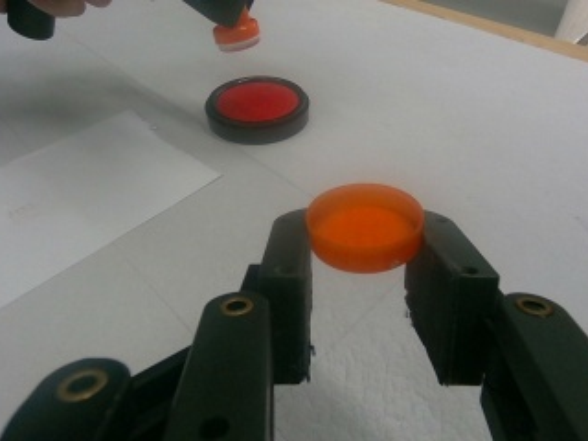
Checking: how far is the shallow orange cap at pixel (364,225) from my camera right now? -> It's roughly 4 in from the lens.
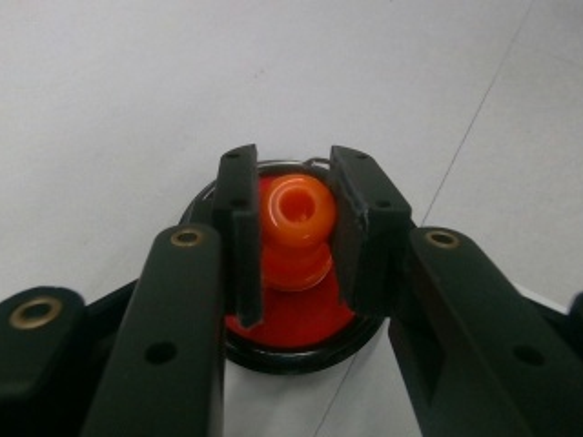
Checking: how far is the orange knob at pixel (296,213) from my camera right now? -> It's roughly 4 in from the lens.
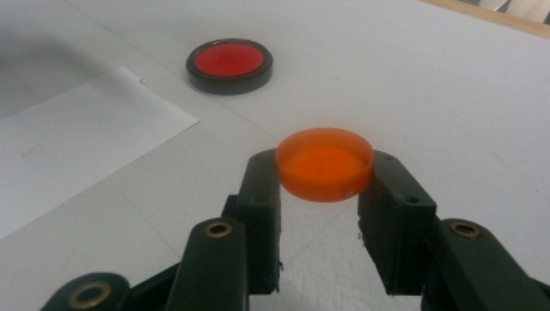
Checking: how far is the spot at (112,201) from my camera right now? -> It's roughly 7 in from the lens.
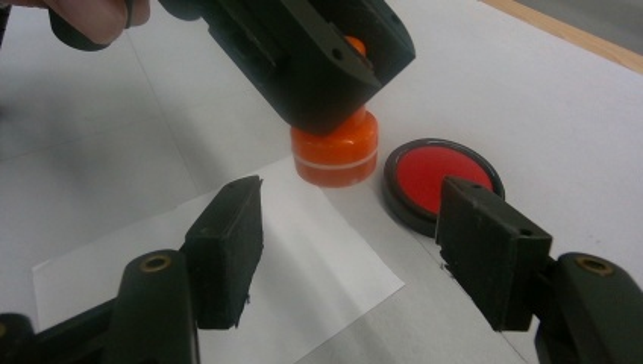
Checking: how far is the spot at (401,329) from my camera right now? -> It's roughly 6 in from the lens.
